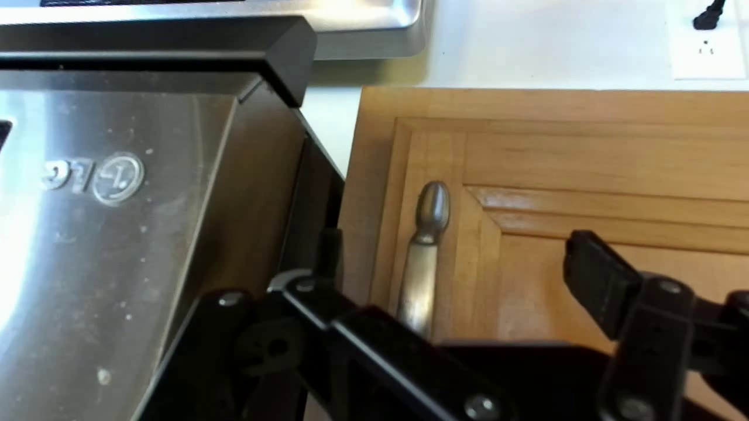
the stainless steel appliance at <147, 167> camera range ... 5.5 inches
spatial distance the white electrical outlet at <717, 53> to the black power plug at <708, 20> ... 1.8 inches
